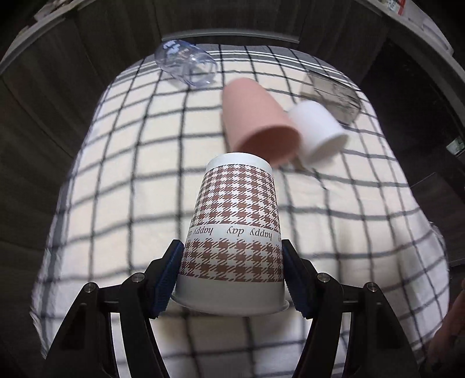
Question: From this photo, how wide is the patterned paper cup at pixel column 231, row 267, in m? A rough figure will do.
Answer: About 0.05 meters.

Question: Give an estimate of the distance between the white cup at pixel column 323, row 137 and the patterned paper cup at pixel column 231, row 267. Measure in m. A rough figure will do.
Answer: Best guess: 0.15 meters.

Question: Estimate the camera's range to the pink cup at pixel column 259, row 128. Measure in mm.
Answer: Depth: 136 millimeters.

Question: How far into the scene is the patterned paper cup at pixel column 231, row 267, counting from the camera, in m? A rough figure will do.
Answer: Depth: 0.08 meters.

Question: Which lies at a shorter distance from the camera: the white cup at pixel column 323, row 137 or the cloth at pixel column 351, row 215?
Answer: The closer one is the white cup.

